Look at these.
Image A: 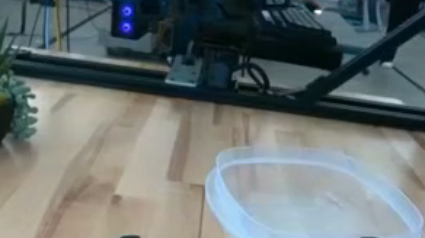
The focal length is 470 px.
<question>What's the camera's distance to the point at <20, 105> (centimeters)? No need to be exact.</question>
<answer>Estimated at 52 centimetres.</answer>
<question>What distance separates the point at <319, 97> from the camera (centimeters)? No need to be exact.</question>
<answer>77 centimetres or so.</answer>
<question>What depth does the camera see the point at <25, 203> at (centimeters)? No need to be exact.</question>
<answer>The depth is 42 centimetres.</answer>
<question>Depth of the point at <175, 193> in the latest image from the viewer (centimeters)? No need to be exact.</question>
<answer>Depth: 47 centimetres.</answer>
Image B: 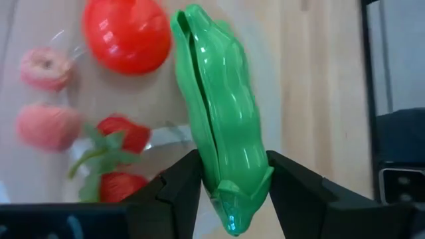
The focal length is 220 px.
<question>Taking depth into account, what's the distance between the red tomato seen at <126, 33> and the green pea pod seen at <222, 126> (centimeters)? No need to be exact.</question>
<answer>Roughly 9 centimetres in a straight line.</answer>
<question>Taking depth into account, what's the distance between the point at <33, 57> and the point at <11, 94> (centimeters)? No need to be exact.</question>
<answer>roughly 3 centimetres</answer>
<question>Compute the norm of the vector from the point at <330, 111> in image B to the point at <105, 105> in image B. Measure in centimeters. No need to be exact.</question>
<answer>About 27 centimetres apart.</answer>
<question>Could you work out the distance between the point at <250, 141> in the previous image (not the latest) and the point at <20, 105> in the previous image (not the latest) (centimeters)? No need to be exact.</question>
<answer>~29 centimetres</answer>
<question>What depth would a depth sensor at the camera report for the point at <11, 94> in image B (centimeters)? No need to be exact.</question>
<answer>Roughly 14 centimetres from the viewpoint.</answer>
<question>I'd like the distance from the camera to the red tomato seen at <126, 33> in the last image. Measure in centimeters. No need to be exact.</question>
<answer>It's about 14 centimetres away.</answer>
